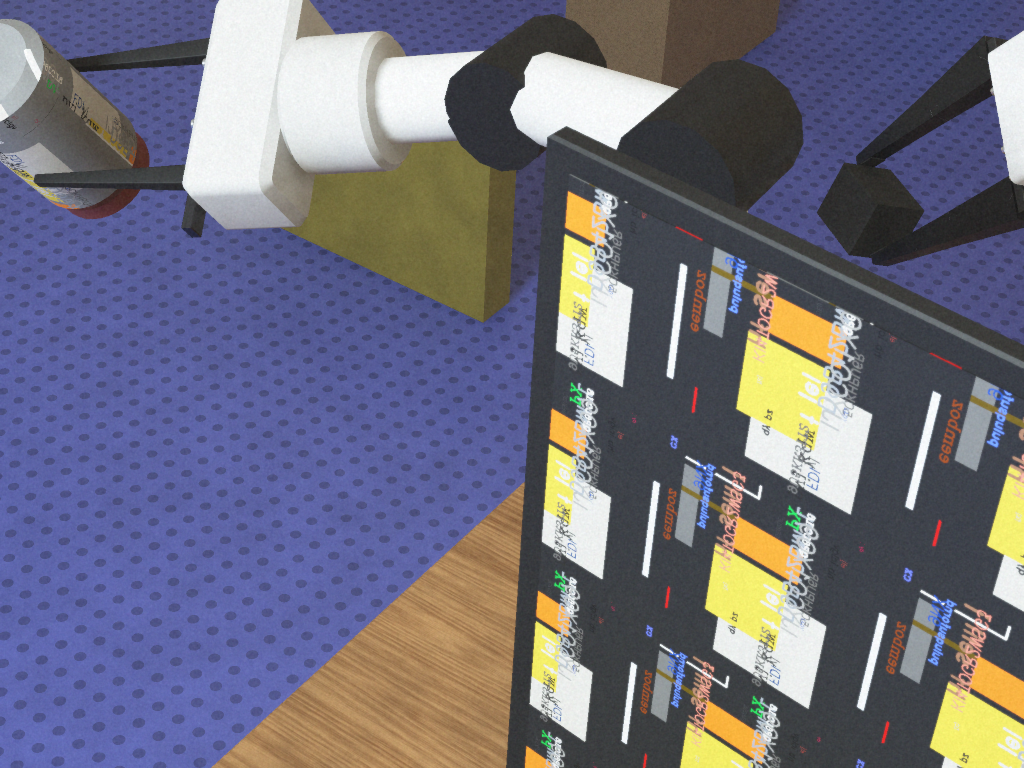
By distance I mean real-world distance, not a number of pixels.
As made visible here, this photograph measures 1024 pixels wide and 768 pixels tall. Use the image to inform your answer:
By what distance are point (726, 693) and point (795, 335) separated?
0.458 ft

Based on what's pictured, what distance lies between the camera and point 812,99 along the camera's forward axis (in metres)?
2.92

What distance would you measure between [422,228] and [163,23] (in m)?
0.86

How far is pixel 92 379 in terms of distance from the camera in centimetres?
230.0

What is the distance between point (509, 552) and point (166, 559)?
1.03 metres

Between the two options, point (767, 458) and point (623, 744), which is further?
point (623, 744)

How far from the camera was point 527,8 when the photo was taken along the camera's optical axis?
10.232 feet

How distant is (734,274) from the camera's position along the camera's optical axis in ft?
1.59

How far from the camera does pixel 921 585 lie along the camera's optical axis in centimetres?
49.1

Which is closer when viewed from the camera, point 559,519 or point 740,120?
point 559,519

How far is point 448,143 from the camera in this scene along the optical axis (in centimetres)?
229.3

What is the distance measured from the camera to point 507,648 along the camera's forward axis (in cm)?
104.5

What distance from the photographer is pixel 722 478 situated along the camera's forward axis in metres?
0.52

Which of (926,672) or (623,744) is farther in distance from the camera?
(623,744)

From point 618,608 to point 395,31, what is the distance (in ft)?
8.35

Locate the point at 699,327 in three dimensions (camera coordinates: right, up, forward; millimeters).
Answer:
(51, 15, 502)

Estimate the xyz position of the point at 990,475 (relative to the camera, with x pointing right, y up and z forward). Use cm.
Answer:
(11.8, -2.3, 45.8)
